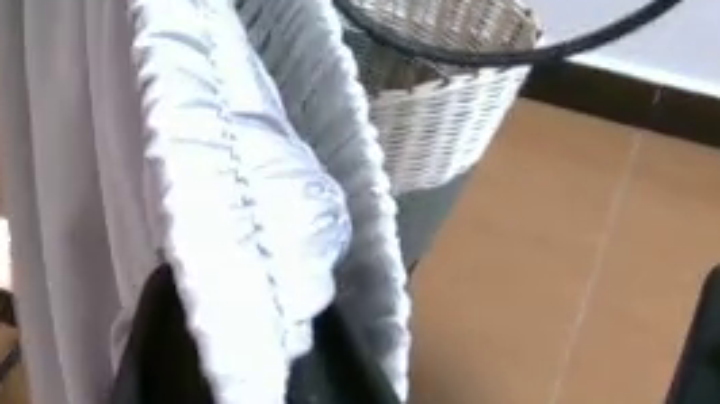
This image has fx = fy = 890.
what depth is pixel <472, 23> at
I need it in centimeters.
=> 105.1 cm.
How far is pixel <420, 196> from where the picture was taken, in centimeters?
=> 97.0 cm.
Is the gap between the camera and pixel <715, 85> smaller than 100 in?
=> Yes.
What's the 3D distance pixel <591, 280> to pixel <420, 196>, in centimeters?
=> 45.1 cm.
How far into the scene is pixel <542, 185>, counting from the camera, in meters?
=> 1.441 m.
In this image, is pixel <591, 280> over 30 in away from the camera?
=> Yes.
